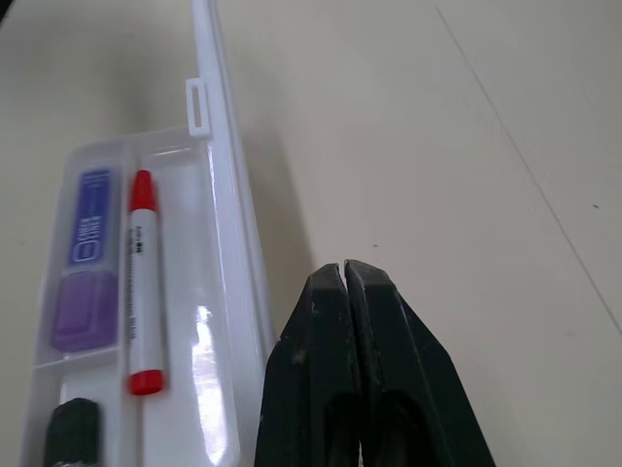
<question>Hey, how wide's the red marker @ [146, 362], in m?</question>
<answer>0.014 meters</answer>
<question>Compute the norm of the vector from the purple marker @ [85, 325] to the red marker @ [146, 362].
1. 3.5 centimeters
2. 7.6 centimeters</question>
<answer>1</answer>
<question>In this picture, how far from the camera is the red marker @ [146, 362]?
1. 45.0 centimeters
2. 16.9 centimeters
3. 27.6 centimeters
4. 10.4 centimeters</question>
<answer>2</answer>
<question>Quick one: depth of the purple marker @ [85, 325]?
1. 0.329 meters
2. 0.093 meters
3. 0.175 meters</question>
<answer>3</answer>
